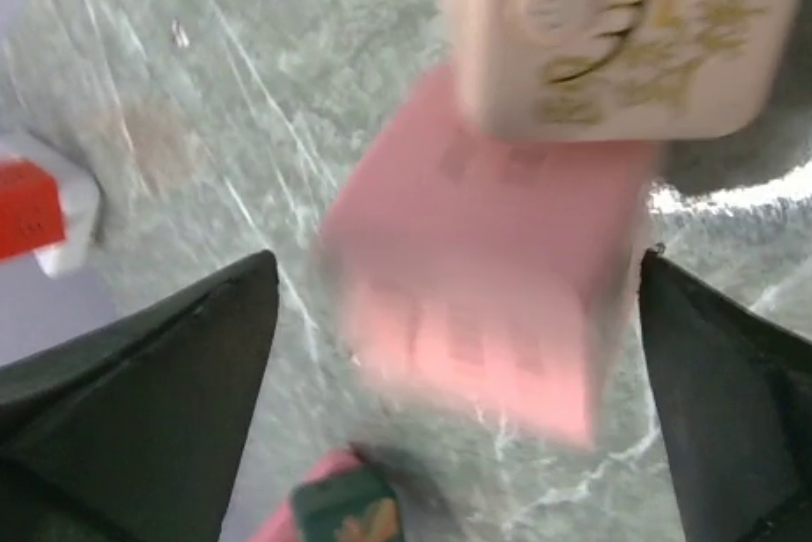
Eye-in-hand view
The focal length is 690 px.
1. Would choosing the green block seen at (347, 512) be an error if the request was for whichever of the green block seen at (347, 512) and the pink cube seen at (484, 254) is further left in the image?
no
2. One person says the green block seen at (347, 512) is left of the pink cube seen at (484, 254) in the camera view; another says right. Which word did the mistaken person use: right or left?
right
